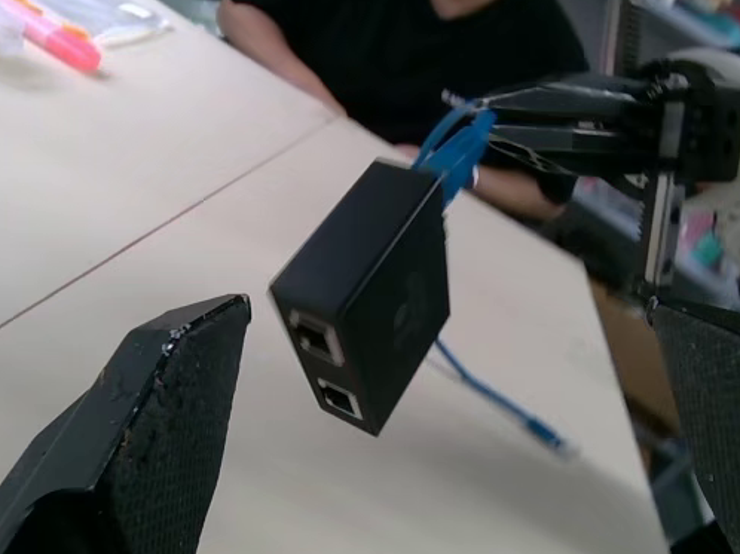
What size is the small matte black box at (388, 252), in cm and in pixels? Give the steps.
True size ≈ 5.4 cm
Opposite edges: (310, 384), (433, 177)
Size in pixels = √((433 - 310)² + (384 - 177)²) = 241 px
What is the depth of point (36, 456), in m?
0.061
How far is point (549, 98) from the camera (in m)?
0.189
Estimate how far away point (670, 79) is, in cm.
20.3
